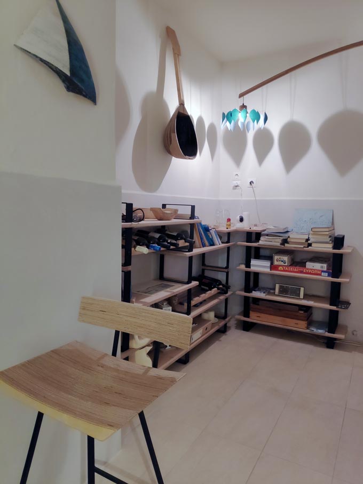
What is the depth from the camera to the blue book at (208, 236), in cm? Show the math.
Opposite edges: (204, 224), (212, 245)
Physical span parallel to the image plane ≈ 21.0 cm
Span in the image = √((212 - 204)² + (245 - 224)²) = 22 px
Focal length ≈ 330 px
Distance from the camera = focal length × physical span / span in the image = 330 × 21.0 / 22 = 315.0 cm
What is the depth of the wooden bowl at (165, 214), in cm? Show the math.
Opposite edges: (150, 210), (177, 212)
Physical span parallel to the image plane ≈ 19.1 cm
Span in the image = √((177 - 150)² + (212 - 210)²) = 27 px
Distance from the camera = focal length × physical span / span in the image = 330 × 19.1 / 27 = 233.4 cm
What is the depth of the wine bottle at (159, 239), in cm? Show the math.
Opposite edges: (134, 236), (179, 246)
Physical span parallel to the image plane ≈ 31.7 cm
Span in the image = √((179 - 134)² + (246 - 236)²) = 46 px
Distance from the camera = focal length × physical span / span in the image = 330 × 31.7 / 46 = 227.4 cm
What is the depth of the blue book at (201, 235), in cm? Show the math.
Opposite edges: (198, 222), (204, 247)
Physical span parallel to the image plane ≈ 22.1 cm
Span in the image = √((204 - 198)² + (247 - 222)²) = 26 px
Distance from the camera = focal length × physical span / span in the image = 330 × 22.1 / 26 = 280.5 cm
